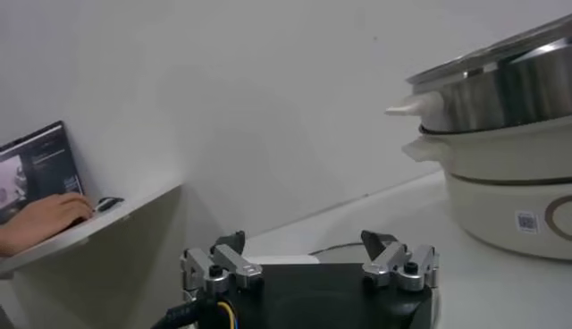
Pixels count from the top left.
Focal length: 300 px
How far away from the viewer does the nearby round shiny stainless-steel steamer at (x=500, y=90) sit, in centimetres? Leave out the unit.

26.1

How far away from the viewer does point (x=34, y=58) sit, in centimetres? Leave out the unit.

69.8

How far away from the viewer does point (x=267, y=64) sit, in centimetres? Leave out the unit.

64.5

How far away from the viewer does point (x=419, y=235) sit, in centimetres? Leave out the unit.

44.1

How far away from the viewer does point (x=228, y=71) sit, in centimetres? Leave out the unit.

65.6

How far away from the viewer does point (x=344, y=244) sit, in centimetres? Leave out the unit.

51.7

